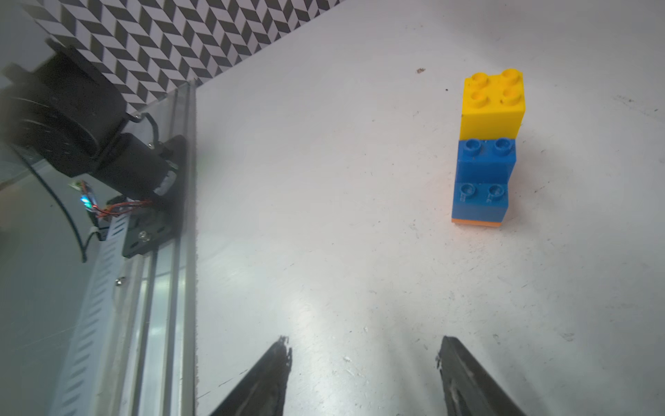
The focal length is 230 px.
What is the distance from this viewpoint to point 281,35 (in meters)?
0.484

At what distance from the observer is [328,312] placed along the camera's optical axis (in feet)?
0.561

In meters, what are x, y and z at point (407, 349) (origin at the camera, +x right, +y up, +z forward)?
(0.040, -0.079, 0.145)

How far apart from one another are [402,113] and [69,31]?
55.4 centimetres

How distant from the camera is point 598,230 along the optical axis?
0.483 feet

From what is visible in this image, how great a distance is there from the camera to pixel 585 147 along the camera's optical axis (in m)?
0.176

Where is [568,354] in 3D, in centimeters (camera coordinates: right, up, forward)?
(11.9, -6.9, 12.3)

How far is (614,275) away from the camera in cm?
13.4

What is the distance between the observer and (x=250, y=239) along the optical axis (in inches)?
9.01

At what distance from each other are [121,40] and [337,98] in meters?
0.422

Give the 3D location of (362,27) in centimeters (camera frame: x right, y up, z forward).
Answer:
(3.1, 28.8, 38.6)

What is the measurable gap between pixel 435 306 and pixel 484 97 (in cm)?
12.1

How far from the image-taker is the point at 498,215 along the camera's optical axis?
0.149 m

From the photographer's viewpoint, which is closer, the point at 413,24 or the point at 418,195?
the point at 418,195

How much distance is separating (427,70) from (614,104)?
0.550 feet

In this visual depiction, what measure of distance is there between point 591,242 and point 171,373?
309 millimetres

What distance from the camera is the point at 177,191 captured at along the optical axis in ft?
0.973

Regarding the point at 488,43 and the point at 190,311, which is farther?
the point at 488,43

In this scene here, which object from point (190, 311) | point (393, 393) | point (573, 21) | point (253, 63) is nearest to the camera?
point (393, 393)

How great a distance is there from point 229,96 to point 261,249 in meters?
0.311

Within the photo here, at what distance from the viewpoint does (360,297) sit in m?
0.170

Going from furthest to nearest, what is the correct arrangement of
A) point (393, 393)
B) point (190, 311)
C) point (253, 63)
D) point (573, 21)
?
point (253, 63), point (573, 21), point (190, 311), point (393, 393)

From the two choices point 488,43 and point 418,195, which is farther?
point 488,43
